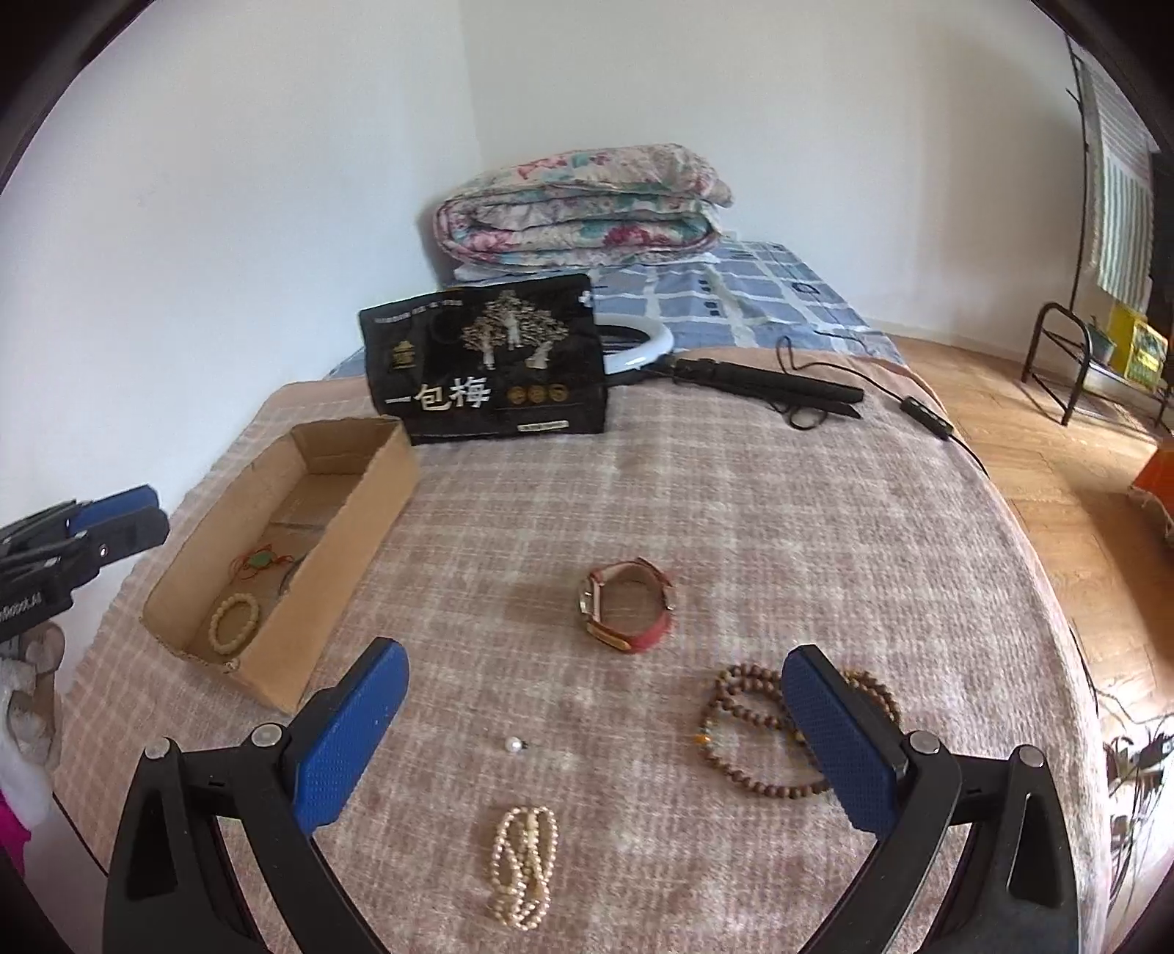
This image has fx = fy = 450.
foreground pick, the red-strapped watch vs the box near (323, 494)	the red-strapped watch
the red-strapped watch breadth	5.5 cm
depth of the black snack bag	39.7 cm
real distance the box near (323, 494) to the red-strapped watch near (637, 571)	32.2 cm
